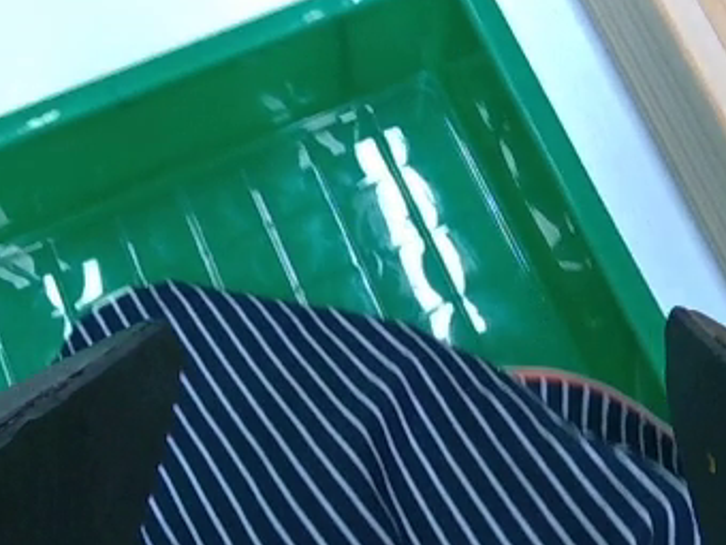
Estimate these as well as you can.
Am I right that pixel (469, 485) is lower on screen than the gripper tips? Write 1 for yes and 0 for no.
1
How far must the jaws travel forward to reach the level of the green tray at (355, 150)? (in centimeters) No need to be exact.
15
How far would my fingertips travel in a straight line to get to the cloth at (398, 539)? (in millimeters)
85
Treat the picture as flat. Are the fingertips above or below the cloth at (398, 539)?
above
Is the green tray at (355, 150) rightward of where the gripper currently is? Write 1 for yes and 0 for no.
0
